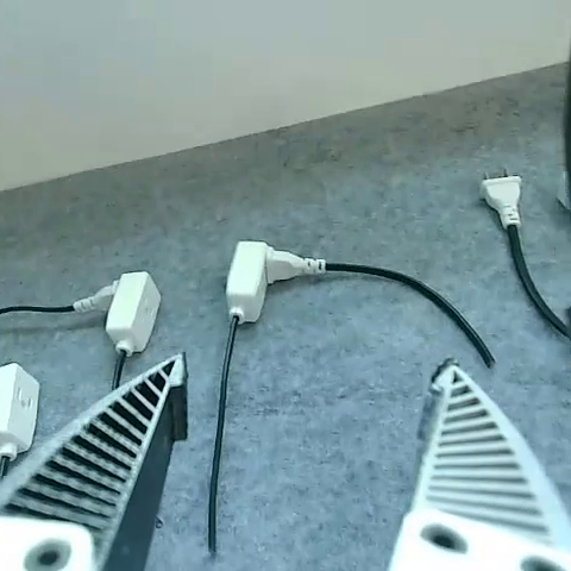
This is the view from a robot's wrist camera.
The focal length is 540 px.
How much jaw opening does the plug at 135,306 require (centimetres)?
3

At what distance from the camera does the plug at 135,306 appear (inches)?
13

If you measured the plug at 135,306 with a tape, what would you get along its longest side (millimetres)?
55

